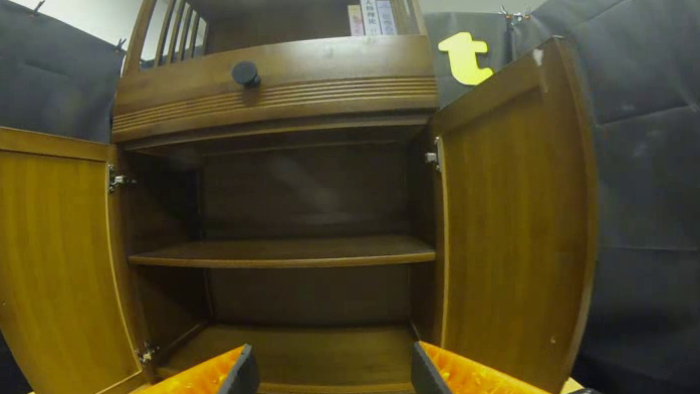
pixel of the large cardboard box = not in the image
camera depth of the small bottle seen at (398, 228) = not visible
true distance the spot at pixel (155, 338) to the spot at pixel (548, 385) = 67.3 centimetres
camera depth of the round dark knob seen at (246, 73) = 43.2 centimetres
